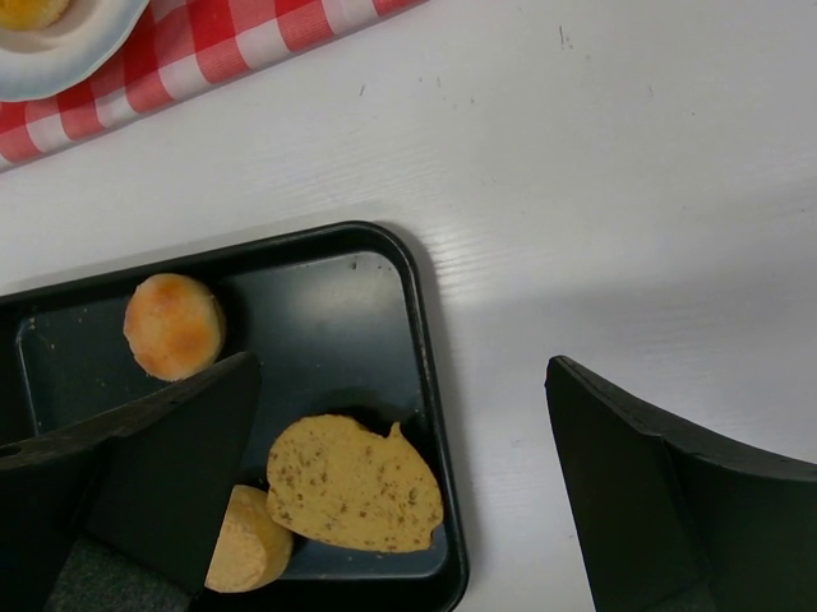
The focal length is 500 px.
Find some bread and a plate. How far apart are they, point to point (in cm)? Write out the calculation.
Bread: at (350, 487), depth ≈ 29.4 cm
Plate: at (46, 60), depth ≈ 30.6 cm
Gap across the image ≈ 32.0 cm
Depth gap = 30.6 − 29.4 = 1.2 cm
Straight-line distance = √(gap across the image² + depth gap²) = √(32.0² + 1.2²) = 32.0 cm
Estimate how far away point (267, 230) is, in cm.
32.0
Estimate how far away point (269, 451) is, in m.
0.304
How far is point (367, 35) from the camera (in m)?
0.293
